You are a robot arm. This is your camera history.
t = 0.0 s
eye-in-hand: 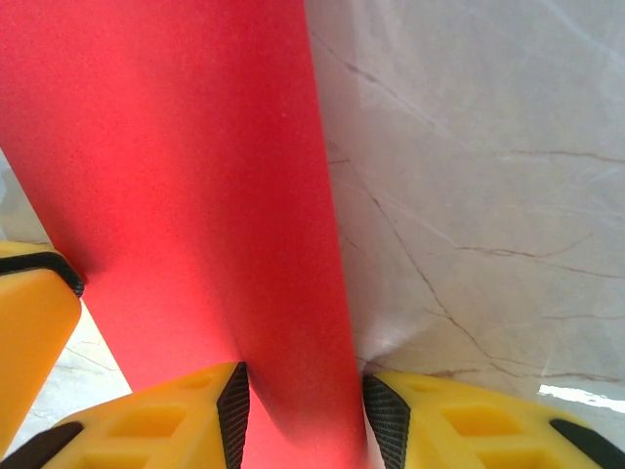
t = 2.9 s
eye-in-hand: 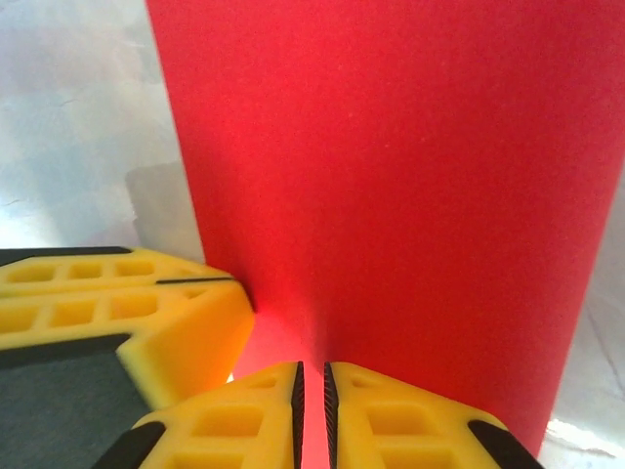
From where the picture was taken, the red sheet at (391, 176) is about 7.1 centimetres away.
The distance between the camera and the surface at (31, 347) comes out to 7.2 centimetres.
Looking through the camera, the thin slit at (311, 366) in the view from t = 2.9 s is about 10.4 centimetres away.
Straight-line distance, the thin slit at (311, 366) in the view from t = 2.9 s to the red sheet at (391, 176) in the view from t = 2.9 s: 5.9 centimetres.
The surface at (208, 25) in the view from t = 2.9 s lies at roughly 7.9 centimetres from the camera.
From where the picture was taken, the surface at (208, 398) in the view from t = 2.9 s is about 7.1 centimetres away.
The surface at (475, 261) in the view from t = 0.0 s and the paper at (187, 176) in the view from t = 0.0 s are 5.6 centimetres apart.
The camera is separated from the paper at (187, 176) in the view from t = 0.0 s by 7.7 centimetres.
